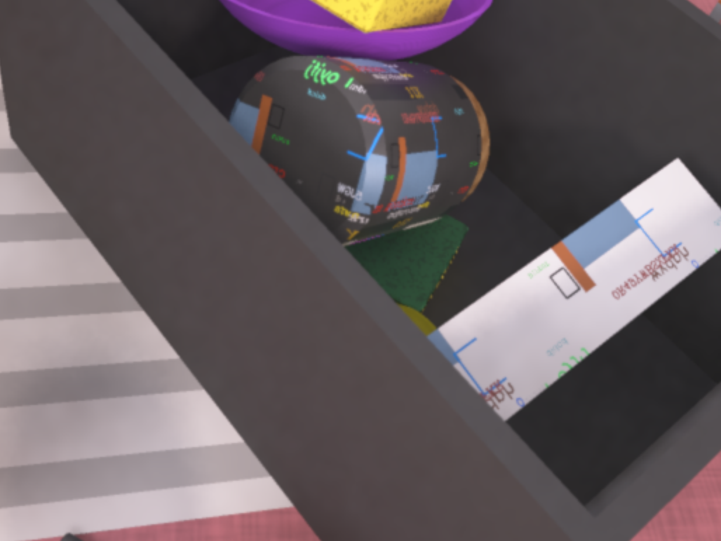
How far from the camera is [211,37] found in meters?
0.544

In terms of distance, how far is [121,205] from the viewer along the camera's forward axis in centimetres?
40.7

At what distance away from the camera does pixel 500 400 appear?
0.354m

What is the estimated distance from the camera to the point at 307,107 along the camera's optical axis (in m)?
0.363

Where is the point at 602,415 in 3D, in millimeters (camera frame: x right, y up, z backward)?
(134, -80, -475)

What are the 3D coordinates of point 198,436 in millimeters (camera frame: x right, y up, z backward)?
(-81, -83, -418)

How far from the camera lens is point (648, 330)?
0.519 m

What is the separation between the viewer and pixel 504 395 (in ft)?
1.167

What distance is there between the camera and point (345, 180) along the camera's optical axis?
360 mm

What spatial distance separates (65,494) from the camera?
15.24 inches

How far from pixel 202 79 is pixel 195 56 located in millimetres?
19

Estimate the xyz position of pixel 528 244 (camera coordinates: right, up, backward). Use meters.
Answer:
(0.105, 0.016, -0.539)

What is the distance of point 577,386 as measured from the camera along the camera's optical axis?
0.483 meters
